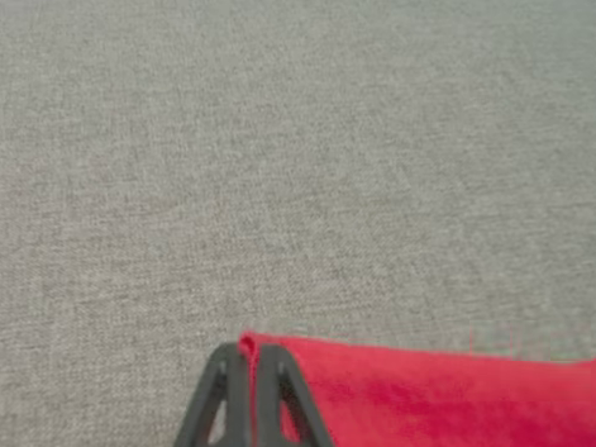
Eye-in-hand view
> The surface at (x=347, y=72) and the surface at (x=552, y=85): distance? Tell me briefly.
Looks like 7.0 centimeters.
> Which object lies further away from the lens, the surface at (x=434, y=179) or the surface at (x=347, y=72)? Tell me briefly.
The surface at (x=347, y=72) is deeper.
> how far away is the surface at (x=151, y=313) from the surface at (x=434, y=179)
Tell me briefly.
Around 9.0 centimeters, point to point.
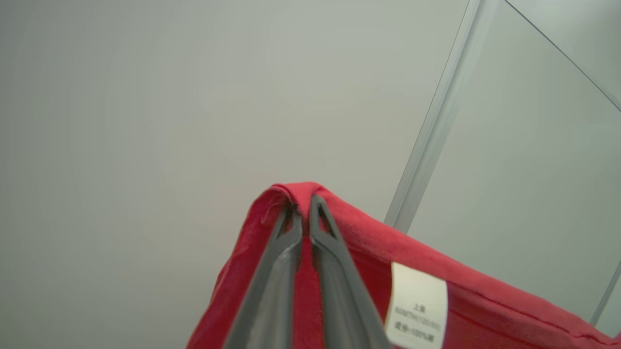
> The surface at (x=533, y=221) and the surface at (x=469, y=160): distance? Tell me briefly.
Looks like 26.2 centimeters.
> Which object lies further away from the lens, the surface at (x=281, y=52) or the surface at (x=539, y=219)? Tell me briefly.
The surface at (x=539, y=219) is deeper.
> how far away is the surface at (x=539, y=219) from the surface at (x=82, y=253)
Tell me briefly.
Around 89.4 centimeters, point to point.
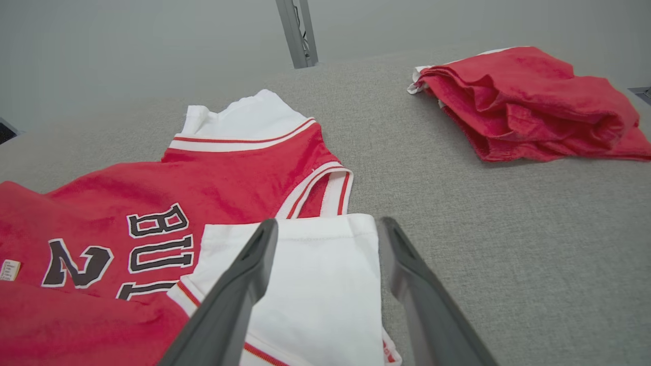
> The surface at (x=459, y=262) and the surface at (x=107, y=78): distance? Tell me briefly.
Looks like 88.0 centimeters.
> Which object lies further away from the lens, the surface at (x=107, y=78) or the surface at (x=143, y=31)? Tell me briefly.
The surface at (x=107, y=78) is deeper.
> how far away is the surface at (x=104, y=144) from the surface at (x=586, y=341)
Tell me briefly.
Around 51.8 centimeters, point to point.
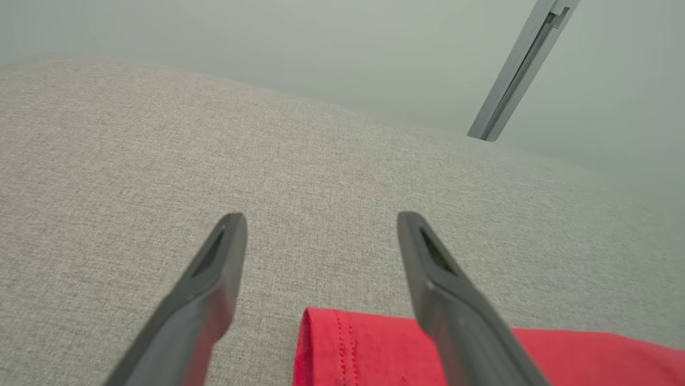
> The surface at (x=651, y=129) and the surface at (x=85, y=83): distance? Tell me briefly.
Looks like 88.9 centimeters.
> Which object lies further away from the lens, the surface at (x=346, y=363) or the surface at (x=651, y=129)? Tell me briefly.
The surface at (x=651, y=129) is deeper.
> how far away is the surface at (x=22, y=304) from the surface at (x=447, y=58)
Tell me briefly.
Around 63.2 centimeters, point to point.
